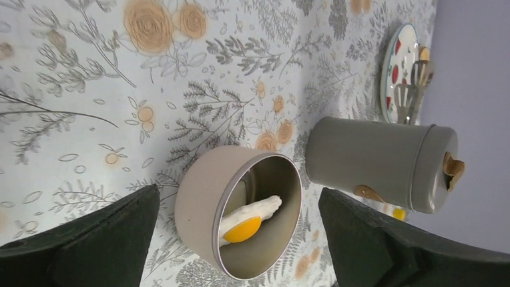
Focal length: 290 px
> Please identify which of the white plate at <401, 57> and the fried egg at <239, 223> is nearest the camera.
The fried egg sits closer.
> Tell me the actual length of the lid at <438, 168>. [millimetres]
Estimated 101 mm.
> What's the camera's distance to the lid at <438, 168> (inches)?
It's roughly 12.0 in from the lens.
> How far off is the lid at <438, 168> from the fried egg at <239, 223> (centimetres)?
Estimated: 22.2 cm.
